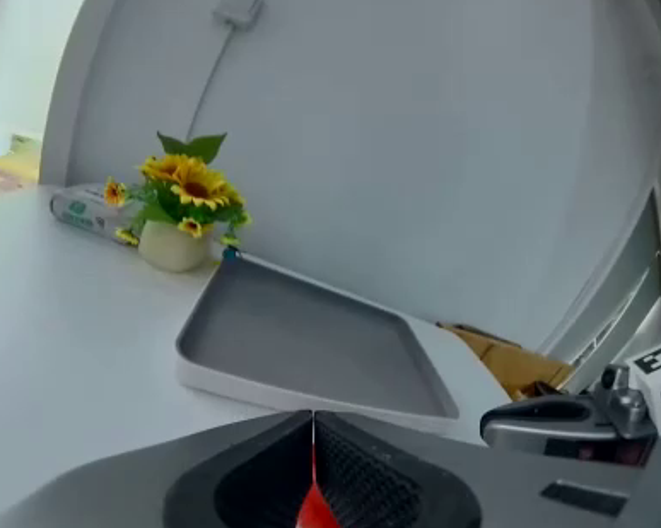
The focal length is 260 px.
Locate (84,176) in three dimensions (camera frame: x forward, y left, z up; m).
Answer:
(0.463, 0.595, 0.233)

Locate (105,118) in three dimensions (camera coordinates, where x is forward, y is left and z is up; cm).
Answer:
(42.8, 50.3, 35.1)

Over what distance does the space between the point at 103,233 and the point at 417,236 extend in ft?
2.454

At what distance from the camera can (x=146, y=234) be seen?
33.1cm

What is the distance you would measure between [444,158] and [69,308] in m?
0.823

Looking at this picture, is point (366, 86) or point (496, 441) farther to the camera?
point (366, 86)

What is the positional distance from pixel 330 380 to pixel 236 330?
133mm

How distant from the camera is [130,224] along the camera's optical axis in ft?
0.982

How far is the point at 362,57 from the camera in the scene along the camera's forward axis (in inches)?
20.09

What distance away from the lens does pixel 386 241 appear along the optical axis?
2.391 ft

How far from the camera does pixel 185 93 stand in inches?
18.20

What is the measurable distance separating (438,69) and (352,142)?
11.60 inches

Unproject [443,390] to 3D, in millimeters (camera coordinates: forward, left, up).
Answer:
(362, -181, -194)

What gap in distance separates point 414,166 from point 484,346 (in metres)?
0.790

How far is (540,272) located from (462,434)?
980 mm

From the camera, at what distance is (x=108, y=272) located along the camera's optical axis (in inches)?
11.15

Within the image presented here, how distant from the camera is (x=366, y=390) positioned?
314 millimetres

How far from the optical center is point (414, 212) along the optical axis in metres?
0.708

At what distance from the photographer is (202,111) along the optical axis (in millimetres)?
491

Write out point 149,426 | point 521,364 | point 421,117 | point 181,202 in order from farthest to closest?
point 521,364, point 421,117, point 181,202, point 149,426

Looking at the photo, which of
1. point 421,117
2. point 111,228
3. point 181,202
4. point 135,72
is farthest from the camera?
point 421,117
